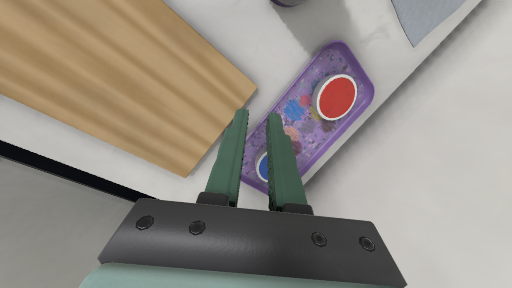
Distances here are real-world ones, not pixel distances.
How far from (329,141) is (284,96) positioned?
0.108m

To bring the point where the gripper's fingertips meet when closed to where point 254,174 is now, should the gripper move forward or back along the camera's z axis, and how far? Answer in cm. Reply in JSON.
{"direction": "forward", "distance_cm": 11.6}

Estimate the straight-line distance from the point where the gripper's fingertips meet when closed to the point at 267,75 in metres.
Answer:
0.086

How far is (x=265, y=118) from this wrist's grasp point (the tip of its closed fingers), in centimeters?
7.1

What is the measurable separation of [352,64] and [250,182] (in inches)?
8.43

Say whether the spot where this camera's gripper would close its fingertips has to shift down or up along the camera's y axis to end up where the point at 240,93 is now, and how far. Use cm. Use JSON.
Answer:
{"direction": "up", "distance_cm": 3.6}

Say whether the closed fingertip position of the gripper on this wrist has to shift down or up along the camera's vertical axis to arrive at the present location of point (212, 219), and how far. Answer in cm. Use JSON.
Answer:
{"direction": "down", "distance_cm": 4.6}

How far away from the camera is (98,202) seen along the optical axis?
2.897 feet

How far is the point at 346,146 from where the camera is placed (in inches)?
12.40

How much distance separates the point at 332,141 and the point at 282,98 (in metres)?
0.109

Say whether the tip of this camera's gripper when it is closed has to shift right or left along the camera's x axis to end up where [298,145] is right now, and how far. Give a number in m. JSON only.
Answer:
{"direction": "right", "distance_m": 0.062}

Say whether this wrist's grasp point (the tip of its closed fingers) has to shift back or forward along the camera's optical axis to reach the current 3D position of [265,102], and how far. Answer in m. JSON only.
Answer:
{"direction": "forward", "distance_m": 0.073}

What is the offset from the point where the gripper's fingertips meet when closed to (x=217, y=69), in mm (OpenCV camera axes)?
(-42, -57, 30)

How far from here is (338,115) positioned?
254mm

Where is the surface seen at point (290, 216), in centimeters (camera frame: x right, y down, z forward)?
(1.2, 2.4, 6.3)

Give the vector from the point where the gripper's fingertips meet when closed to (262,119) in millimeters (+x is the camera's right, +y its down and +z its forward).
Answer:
(7, -9, 73)

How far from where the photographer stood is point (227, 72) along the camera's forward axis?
0.660 feet

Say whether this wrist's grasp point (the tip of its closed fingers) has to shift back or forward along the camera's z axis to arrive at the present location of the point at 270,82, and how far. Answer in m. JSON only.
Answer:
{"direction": "forward", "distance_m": 0.064}

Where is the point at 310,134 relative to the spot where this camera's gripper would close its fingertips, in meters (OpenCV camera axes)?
(0.080, 0.008, 0.111)

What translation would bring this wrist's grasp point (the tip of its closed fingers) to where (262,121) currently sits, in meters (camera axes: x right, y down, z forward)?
(0.007, -0.007, 0.070)
